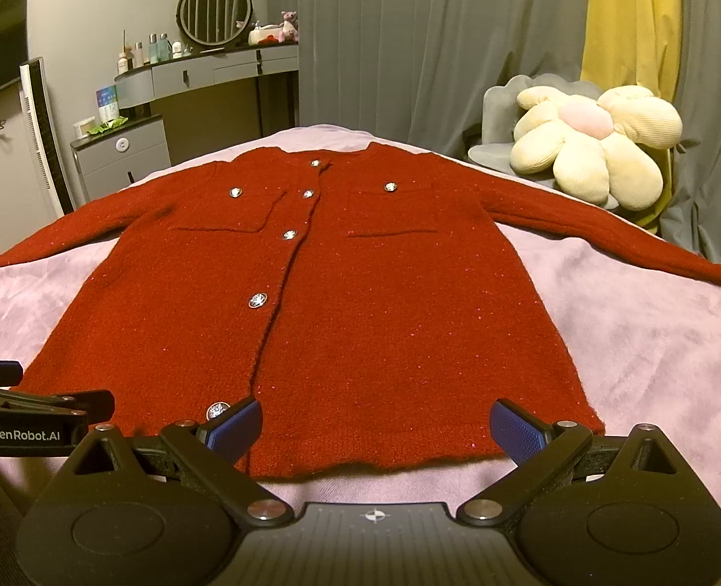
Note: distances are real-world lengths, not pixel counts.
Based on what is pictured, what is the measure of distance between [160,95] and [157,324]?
1453mm

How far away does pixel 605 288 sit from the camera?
34.0cm

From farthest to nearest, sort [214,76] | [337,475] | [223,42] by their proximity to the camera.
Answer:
[223,42] > [214,76] > [337,475]

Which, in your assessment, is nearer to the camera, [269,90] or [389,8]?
[389,8]

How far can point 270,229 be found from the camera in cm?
40.5

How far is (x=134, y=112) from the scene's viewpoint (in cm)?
130.4

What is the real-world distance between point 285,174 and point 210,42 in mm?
1695

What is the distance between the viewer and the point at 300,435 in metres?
0.20

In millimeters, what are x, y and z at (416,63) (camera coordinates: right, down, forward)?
(211, -919, 1237)

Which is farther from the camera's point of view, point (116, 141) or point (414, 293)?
point (116, 141)

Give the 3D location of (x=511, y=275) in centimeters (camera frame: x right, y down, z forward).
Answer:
(13.9, -1.7, 31.7)

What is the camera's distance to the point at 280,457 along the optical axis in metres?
0.19

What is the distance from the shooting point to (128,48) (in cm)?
119.0

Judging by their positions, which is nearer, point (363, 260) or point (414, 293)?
point (414, 293)

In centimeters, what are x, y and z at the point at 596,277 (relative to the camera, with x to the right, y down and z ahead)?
(26.8, -2.2, 35.3)

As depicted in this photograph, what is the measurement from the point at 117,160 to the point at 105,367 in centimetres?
138.9

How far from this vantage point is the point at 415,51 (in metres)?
1.21

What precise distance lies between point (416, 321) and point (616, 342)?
198mm

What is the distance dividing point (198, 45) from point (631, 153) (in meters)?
1.97

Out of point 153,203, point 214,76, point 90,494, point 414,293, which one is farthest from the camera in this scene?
point 214,76

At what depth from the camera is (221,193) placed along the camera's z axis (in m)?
0.48

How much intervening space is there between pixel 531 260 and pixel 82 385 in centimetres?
45.0

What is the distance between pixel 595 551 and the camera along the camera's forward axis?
0.119 ft
